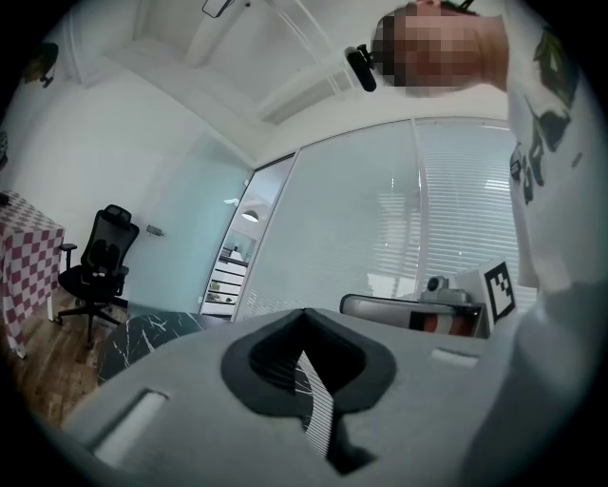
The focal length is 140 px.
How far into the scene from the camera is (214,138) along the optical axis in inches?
58.45

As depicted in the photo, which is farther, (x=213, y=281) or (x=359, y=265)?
(x=213, y=281)

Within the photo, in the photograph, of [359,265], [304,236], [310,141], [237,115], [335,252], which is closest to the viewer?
[359,265]

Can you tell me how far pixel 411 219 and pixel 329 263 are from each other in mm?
495

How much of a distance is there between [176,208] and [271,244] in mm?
1285

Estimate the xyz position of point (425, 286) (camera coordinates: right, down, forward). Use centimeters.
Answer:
(51.0, 19.0, 48.5)

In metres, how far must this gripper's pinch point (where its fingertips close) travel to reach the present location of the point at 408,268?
0.64

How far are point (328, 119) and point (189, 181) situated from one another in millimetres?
1803

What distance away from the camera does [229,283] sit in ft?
7.21

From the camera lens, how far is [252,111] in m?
1.89

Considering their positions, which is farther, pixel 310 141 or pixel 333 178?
pixel 310 141

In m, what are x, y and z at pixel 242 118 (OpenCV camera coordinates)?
(-0.994, -2.005, 1.801)

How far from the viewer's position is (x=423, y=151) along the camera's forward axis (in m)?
0.66

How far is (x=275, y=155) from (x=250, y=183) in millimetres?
596

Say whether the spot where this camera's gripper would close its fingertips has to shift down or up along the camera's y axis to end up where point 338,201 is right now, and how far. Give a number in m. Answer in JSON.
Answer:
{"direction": "up", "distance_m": 0.320}

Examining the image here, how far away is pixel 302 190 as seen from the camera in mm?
1150

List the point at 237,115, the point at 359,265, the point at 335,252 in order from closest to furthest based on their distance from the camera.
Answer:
the point at 359,265 < the point at 335,252 < the point at 237,115

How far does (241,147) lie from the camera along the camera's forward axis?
1.88 m

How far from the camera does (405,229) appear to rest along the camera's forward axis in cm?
61.8

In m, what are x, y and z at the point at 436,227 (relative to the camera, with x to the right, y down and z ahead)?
(0.616, -0.065, 0.526)

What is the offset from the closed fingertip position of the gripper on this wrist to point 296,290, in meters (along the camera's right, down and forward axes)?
(-0.051, 0.245, 0.736)

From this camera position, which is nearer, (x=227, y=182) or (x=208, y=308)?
(x=227, y=182)

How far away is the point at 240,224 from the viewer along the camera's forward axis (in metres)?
2.35

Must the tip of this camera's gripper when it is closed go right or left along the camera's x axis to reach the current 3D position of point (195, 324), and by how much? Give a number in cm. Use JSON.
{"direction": "left", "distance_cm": 57.8}

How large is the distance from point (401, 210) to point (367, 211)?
186mm

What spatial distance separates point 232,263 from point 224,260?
146 mm

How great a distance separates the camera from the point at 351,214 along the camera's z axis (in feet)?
2.69
